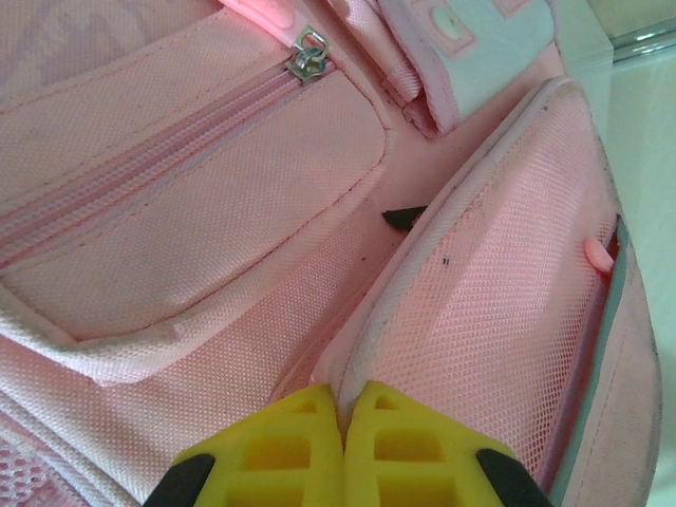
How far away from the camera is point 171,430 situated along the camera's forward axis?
0.344ft

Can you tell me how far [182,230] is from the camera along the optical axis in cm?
11.2

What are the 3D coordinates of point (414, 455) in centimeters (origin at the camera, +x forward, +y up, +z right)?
(7.2, -3.5, 1.3)

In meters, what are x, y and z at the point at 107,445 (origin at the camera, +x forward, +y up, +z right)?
(0.096, -0.045, -0.054)

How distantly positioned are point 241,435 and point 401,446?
2.8cm

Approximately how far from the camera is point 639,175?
589mm

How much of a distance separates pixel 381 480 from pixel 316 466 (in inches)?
0.40

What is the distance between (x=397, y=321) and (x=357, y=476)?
1.91 inches

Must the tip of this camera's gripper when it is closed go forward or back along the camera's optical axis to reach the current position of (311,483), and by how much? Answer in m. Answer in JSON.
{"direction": "back", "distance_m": 0.036}

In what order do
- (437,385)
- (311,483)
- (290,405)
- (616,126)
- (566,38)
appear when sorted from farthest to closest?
1. (616,126)
2. (566,38)
3. (437,385)
4. (290,405)
5. (311,483)

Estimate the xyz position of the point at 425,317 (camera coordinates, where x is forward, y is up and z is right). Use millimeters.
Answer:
(108, -17, 23)

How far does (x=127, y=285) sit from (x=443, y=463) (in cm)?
8.3

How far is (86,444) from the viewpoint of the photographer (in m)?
0.09

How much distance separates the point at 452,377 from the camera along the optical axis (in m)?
0.11

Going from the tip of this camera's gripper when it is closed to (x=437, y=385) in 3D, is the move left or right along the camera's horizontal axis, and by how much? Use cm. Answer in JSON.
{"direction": "right", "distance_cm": 2.4}

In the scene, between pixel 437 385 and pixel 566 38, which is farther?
pixel 566 38

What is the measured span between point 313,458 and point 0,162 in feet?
0.32

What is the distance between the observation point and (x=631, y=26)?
1.931 feet

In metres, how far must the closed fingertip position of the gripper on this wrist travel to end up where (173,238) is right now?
0.06

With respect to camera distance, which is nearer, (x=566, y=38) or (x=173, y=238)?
(x=173, y=238)

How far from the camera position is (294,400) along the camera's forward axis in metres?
0.08

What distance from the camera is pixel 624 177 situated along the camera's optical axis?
60.2cm

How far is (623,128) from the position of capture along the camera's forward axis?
613 mm

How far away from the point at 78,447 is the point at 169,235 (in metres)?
0.05

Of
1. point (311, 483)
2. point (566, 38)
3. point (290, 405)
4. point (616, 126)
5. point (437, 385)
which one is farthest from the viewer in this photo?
point (616, 126)

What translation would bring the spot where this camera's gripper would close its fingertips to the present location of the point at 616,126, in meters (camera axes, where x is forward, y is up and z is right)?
(0.527, 0.226, 0.417)
